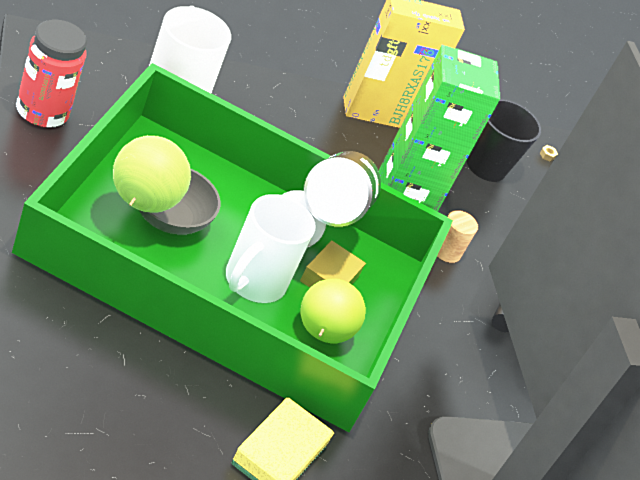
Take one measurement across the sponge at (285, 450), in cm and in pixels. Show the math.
Actual size ~ 6.2 cm
Edge pixels: (258, 427), (306, 468)
Size in pixels = sqrt((306 - 258)**2 + (468 - 427)**2) = 63 px
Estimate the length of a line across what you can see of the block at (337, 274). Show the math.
Actual size ~ 5.1 cm
Edge pixels: (314, 259), (351, 284)
Size in pixels = sqrt((351 - 314)**2 + (284 - 259)**2) = 45 px
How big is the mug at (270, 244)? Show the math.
Actual size ~ 11.9 cm
Edge pixels: (246, 298), (291, 199)
Size in pixels = sqrt((291 - 246)**2 + (298 - 199)**2) = 109 px
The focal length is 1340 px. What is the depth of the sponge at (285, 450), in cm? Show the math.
Depth = focal length * actual size / size in pixels = 1340 * 6.2 / 63 = 131.9 cm
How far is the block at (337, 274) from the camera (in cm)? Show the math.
Depth = focal length * actual size / size in pixels = 1340 * 5.1 / 45 = 151.9 cm
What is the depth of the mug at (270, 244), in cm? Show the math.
Depth = focal length * actual size / size in pixels = 1340 * 11.9 / 109 = 146.3 cm
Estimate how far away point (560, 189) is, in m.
1.38
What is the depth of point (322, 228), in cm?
151.5
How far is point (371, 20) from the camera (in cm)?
359.8
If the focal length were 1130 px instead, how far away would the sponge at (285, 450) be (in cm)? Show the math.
Depth = focal length * actual size / size in pixels = 1130 * 6.2 / 63 = 111.2 cm
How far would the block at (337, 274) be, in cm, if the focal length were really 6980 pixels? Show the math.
Depth = focal length * actual size / size in pixels = 6980 * 5.1 / 45 = 791.1 cm
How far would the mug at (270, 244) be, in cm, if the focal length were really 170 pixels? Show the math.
Depth = focal length * actual size / size in pixels = 170 * 11.9 / 109 = 18.6 cm
